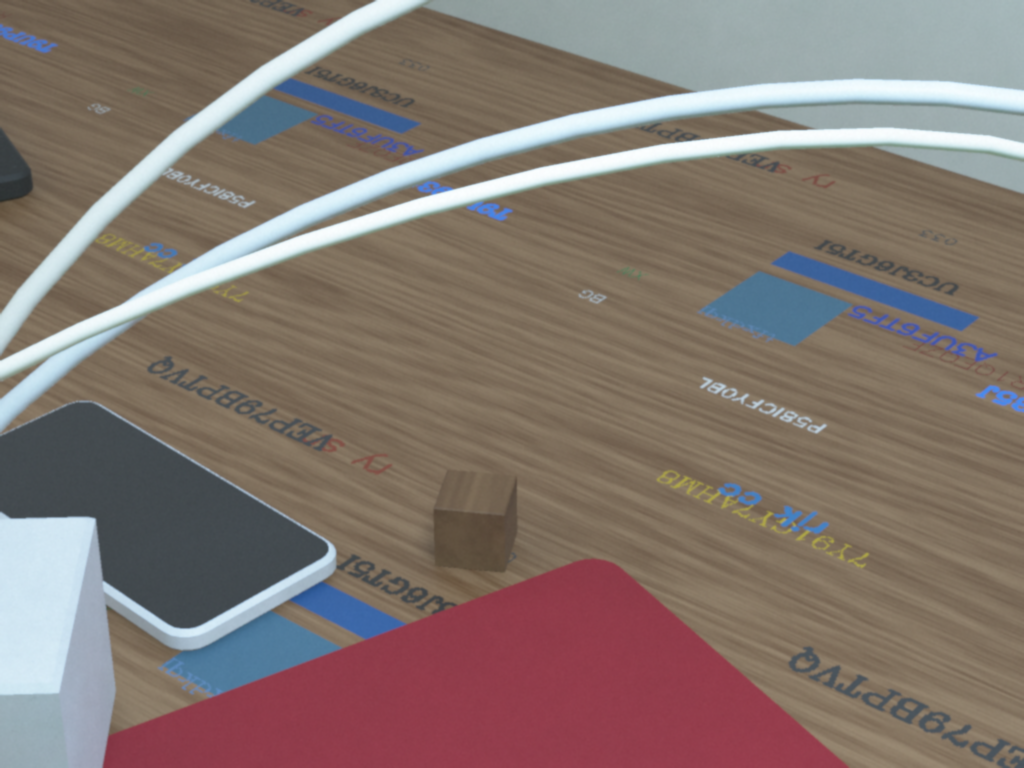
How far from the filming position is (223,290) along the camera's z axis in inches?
36.86

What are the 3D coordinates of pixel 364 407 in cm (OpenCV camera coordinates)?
(-5.4, 0.9, 85.9)

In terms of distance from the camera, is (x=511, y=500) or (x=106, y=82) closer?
(x=511, y=500)

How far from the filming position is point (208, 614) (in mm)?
738

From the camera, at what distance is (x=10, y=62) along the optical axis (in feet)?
3.720

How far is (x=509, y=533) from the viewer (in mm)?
772

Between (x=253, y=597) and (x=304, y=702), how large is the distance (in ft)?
0.159

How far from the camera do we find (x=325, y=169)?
103.0 centimetres

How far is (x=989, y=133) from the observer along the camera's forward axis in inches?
39.54

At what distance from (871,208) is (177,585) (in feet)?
1.253

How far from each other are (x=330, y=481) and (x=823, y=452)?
0.174 m

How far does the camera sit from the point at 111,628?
0.745m

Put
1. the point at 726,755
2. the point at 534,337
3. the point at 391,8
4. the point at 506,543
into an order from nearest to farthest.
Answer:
the point at 391,8, the point at 726,755, the point at 506,543, the point at 534,337

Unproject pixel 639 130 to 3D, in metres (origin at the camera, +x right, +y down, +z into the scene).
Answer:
(0.058, -0.115, 1.063)

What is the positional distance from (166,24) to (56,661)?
61.0 centimetres

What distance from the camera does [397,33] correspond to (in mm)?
1162

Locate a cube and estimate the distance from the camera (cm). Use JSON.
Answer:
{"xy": [475, 521], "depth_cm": 76.1}

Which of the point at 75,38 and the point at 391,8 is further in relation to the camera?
the point at 75,38
